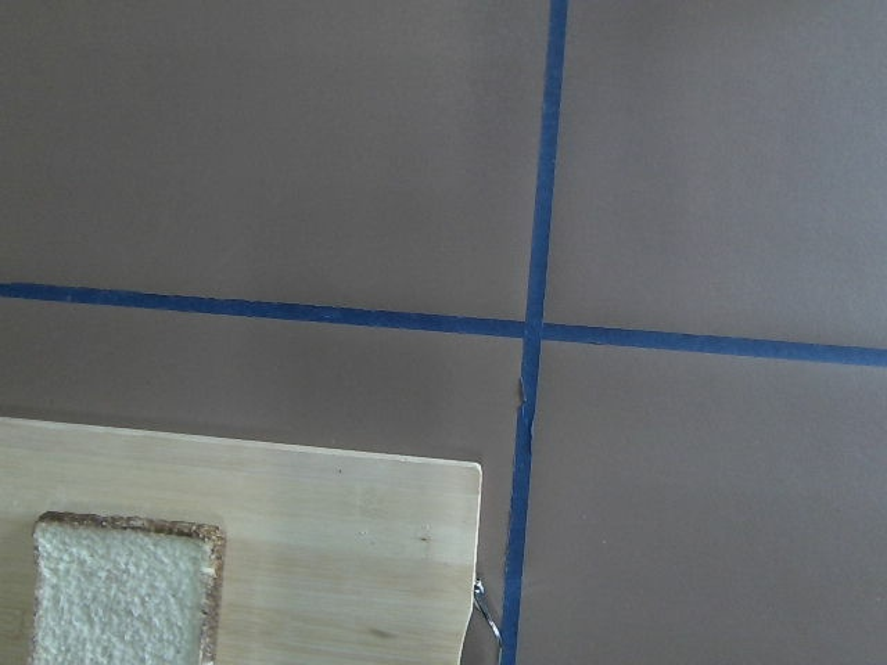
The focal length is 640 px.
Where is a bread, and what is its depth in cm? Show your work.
Position in the image: (128, 585)
Endpoints: (36, 588), (219, 592)
Size in the image = √((219 - 36)² + (592 - 588)²) = 183 px
Physical size ≈ 11.3 cm
Distance from the camera = focal length · physical size / size in the image = 640 · 11.3 / 183 = 39.5 cm
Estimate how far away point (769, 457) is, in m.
0.37
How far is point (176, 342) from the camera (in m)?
0.40
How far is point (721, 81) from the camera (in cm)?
37.7
